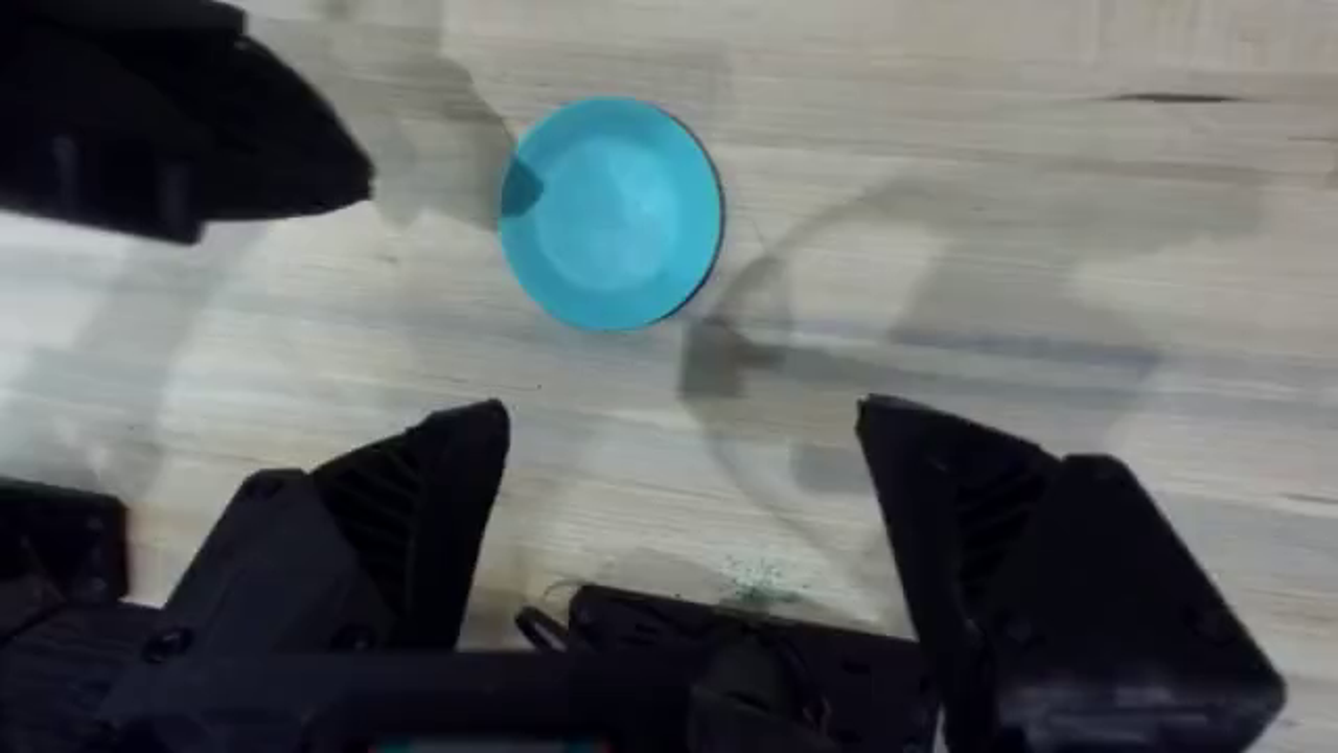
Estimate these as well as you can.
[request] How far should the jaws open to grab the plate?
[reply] 117 millimetres.
